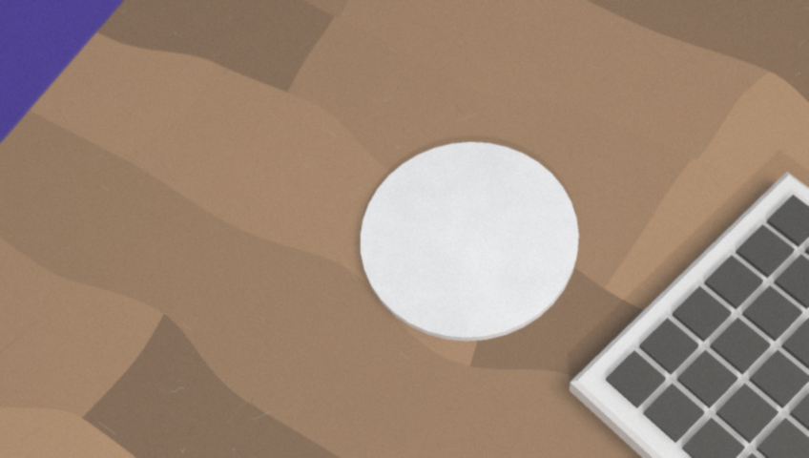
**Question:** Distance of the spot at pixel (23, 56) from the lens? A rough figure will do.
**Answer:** That's 1582 millimeters.

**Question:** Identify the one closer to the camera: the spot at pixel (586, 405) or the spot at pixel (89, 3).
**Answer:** The spot at pixel (586, 405) sits closer.

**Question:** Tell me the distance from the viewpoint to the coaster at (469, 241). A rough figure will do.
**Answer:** About 487 millimeters.

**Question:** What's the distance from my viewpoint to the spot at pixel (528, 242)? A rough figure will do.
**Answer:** I'd say 484 millimeters.

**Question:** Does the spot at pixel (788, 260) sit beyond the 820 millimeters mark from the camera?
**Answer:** no

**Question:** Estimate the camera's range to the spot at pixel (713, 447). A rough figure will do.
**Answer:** Approximately 424 millimeters.

